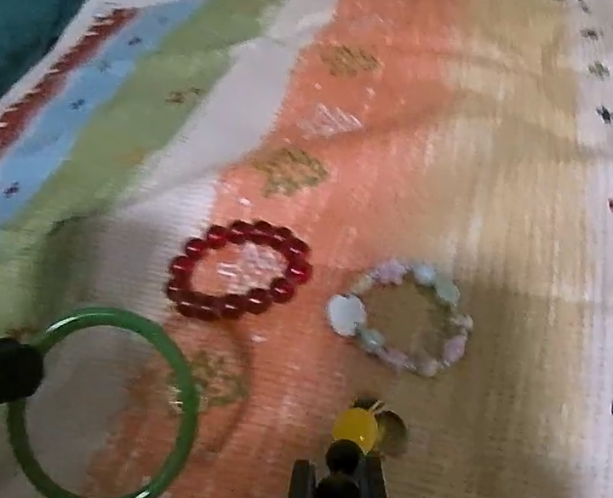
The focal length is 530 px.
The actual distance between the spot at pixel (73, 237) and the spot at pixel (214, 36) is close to 275 mm.
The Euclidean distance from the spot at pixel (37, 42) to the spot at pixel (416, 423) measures 684 mm.
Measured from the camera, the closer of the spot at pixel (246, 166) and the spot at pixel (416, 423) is the spot at pixel (416, 423).
